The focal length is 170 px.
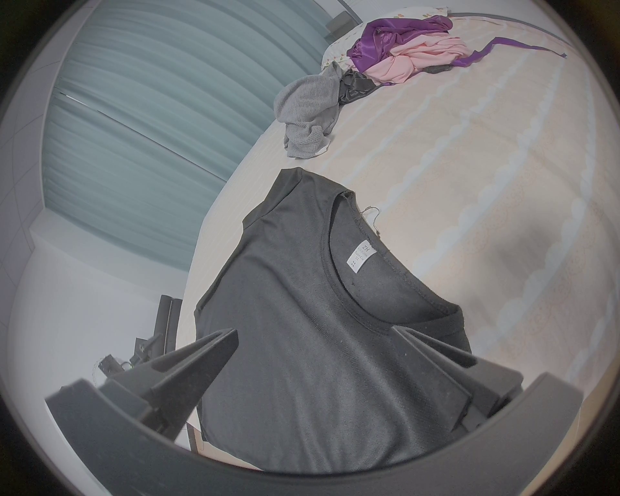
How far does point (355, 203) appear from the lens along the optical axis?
0.199m

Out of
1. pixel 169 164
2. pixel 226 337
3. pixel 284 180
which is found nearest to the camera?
pixel 226 337

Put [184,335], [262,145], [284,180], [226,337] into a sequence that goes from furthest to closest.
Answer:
[262,145], [184,335], [284,180], [226,337]

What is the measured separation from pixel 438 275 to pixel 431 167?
0.115 m

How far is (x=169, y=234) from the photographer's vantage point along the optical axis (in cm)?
166.7

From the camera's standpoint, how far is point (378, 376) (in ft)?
0.361

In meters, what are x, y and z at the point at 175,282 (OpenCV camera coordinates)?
(-1.900, 0.491, 1.944)

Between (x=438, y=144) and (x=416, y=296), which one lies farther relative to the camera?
(x=438, y=144)

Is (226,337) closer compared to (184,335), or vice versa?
(226,337)

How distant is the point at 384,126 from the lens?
0.696 feet

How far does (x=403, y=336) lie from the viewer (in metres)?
0.074

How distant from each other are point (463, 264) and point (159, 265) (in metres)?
2.849

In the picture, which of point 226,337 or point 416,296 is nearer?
point 226,337

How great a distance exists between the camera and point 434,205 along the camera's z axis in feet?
0.436

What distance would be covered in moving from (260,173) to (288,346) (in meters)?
0.544

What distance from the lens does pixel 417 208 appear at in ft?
0.473

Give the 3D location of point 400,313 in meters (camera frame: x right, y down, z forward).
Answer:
(0.074, 0.053, 0.121)

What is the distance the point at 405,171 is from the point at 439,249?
0.100 m

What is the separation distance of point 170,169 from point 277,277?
1.740m

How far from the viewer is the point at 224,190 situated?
109.7 cm

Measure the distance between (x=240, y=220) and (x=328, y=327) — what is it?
1.450 ft

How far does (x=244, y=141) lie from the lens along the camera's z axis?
1.252 m

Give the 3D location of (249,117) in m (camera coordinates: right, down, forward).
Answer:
(-0.495, -1.073, 1.121)
